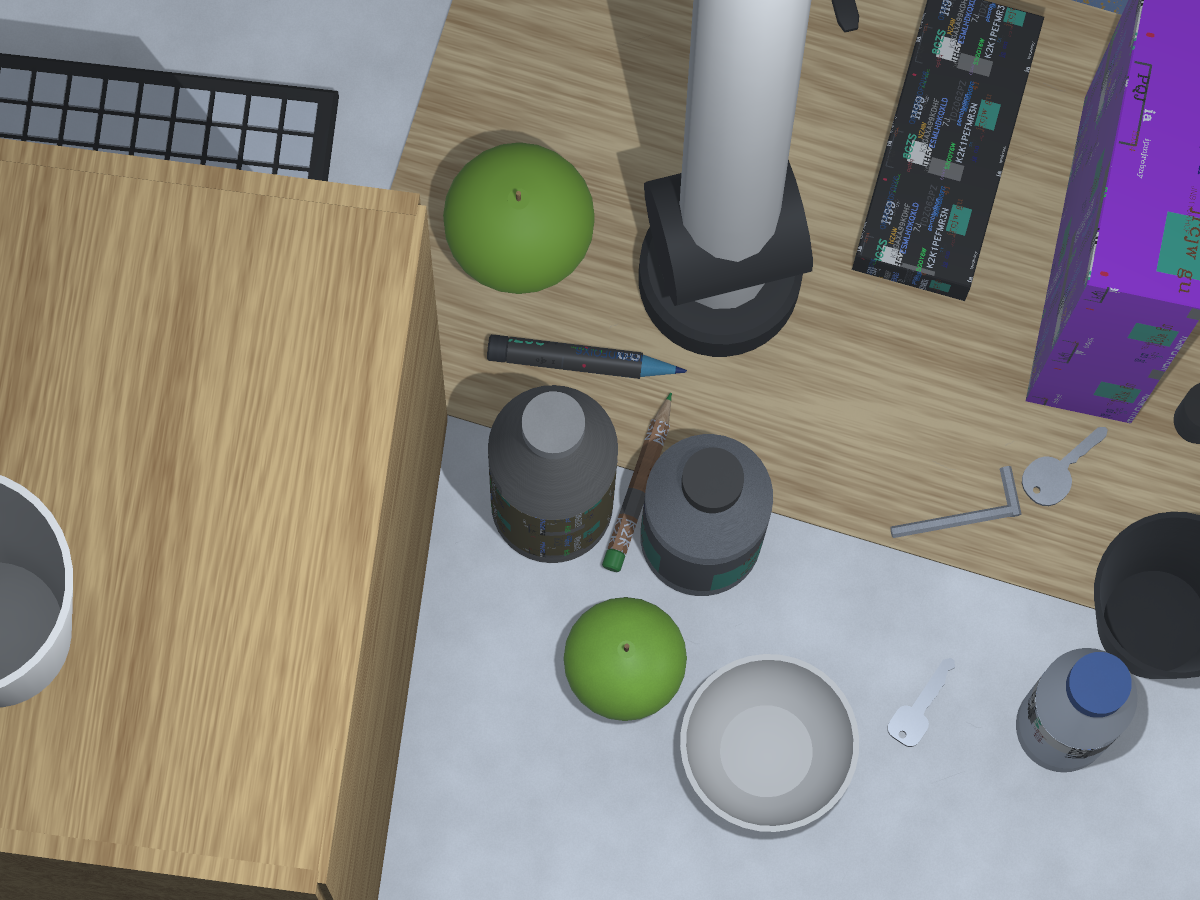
The pencil at 637,489 sits 2.03 m from the camera.
The marker at 576,357 sits 2.04 m from the camera.
The hex key at 968,516 sits 2.03 m from the camera.
The bowl at 769,742 sits 2.01 m from the camera.
